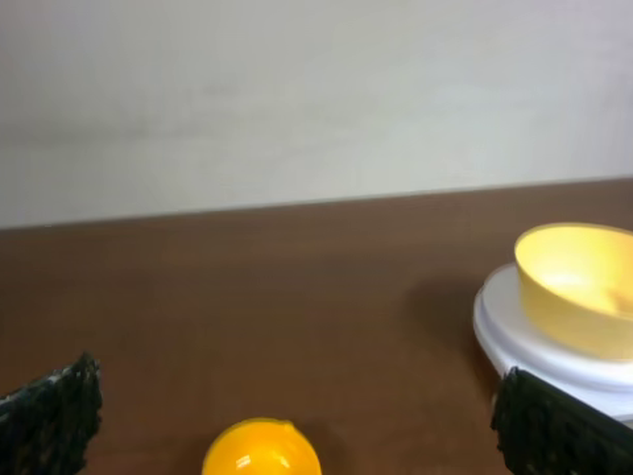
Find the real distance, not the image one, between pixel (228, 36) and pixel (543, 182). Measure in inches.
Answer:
19.7
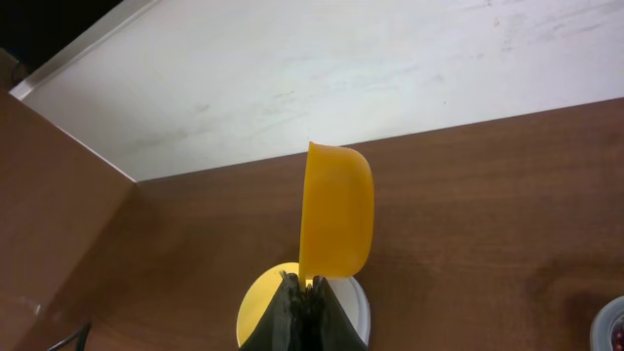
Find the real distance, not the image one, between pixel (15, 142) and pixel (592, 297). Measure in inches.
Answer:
45.7
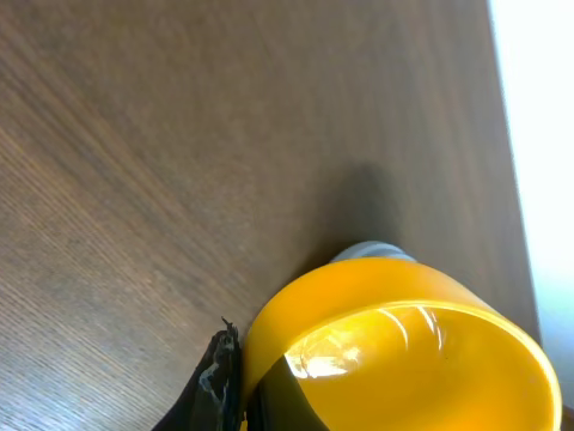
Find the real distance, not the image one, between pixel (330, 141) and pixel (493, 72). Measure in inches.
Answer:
10.5
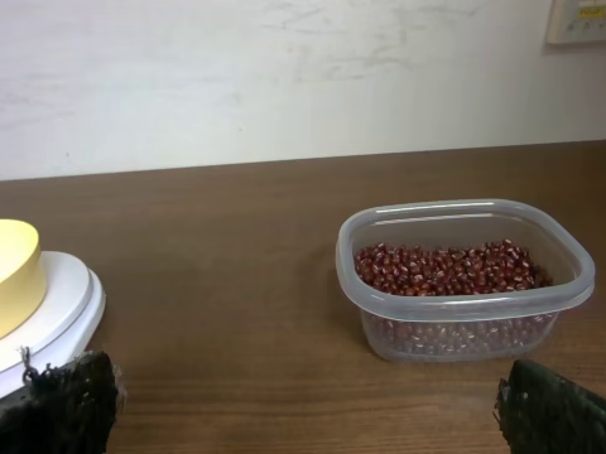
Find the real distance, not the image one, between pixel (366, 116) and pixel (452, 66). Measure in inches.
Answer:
5.2
